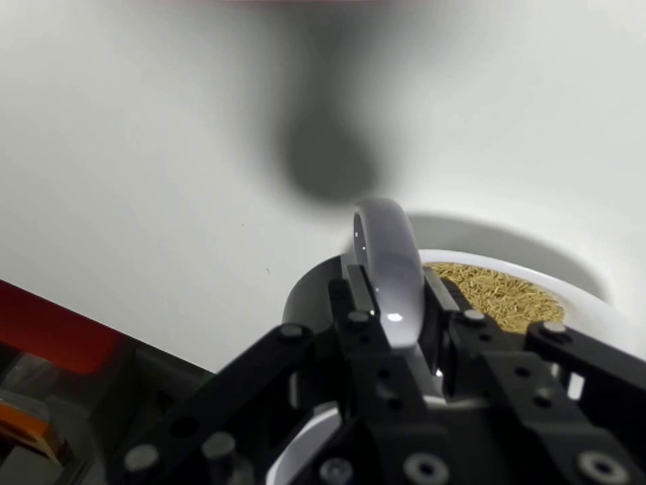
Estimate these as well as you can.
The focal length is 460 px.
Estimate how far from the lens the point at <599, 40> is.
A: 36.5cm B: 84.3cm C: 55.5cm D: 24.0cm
D

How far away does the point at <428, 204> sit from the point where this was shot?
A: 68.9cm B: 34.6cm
B

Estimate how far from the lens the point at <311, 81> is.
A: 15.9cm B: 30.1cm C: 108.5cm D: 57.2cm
B

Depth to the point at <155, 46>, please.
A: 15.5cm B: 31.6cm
B

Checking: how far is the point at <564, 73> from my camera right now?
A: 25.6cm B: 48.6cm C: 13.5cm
A

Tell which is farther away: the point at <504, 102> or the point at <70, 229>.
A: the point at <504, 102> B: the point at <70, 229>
B

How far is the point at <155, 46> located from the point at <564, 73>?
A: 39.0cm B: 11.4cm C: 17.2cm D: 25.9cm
D

